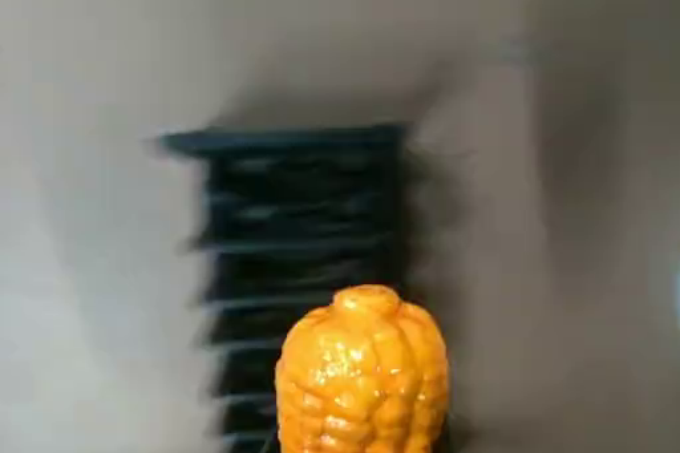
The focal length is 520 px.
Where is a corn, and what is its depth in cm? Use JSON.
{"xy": [361, 371], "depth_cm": 11.1}
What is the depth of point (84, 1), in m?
0.288
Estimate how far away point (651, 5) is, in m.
0.319
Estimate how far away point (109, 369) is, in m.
0.342
